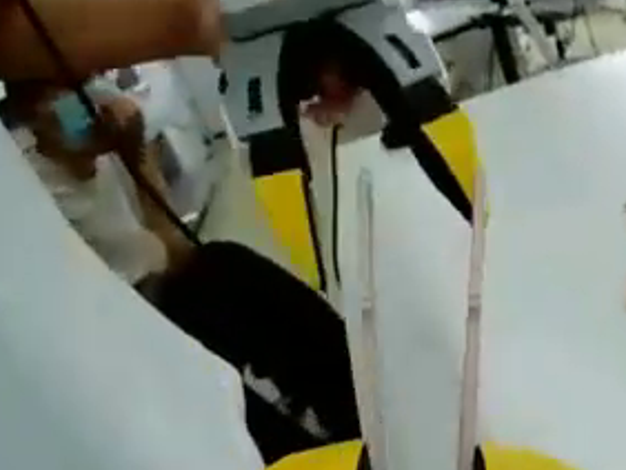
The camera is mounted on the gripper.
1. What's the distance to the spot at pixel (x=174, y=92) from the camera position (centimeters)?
346.5 centimeters
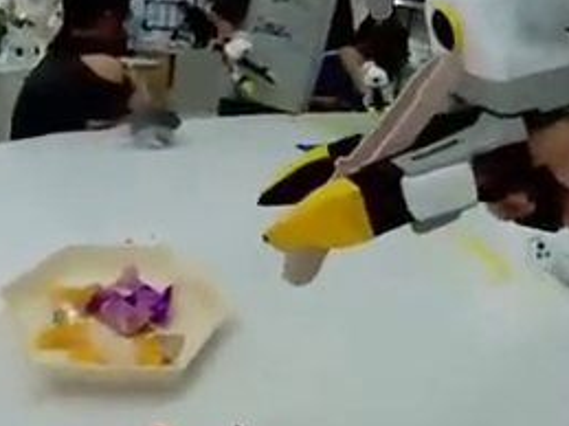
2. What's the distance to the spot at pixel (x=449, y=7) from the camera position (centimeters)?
20.3 centimeters
